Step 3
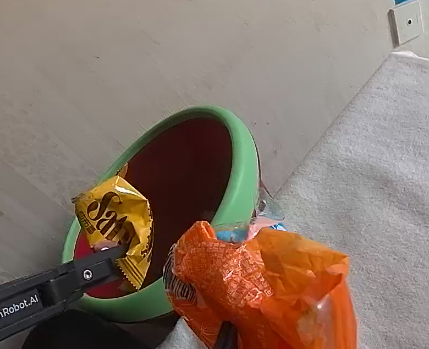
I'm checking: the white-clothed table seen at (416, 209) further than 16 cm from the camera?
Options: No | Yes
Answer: Yes
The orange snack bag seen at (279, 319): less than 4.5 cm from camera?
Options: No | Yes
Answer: No
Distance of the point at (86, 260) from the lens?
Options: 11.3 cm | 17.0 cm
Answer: 17.0 cm
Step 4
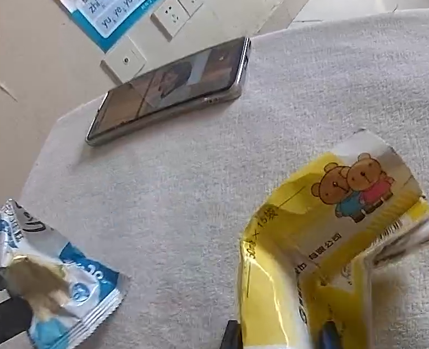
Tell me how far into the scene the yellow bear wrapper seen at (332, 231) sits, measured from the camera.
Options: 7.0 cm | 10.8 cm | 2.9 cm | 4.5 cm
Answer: 10.8 cm
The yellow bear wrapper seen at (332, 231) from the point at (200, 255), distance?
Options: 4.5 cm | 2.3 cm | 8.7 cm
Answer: 8.7 cm
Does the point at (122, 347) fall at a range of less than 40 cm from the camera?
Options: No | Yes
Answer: Yes
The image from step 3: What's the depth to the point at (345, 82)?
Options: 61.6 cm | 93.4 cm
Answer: 61.6 cm
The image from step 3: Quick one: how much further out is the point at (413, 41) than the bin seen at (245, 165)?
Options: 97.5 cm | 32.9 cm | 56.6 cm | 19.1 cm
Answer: 32.9 cm
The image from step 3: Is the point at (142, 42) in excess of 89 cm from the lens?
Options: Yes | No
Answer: No
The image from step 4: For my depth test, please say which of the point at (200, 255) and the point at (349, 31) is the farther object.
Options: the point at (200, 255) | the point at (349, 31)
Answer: the point at (349, 31)
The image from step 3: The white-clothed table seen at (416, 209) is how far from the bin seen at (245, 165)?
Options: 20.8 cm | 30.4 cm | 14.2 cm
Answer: 14.2 cm
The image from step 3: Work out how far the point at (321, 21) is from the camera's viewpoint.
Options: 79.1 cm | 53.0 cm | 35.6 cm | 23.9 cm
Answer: 53.0 cm
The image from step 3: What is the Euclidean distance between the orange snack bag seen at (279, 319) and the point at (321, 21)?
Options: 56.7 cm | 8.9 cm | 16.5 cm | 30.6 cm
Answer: 56.7 cm
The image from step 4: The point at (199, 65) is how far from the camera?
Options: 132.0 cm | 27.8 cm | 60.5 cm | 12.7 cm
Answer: 27.8 cm
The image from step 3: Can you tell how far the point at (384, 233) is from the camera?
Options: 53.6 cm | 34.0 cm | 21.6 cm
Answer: 21.6 cm
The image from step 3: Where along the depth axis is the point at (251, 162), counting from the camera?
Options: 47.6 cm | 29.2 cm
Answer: 29.2 cm
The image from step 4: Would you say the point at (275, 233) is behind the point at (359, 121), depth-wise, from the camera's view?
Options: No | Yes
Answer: No
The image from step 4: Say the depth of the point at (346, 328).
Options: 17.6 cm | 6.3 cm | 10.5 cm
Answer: 10.5 cm
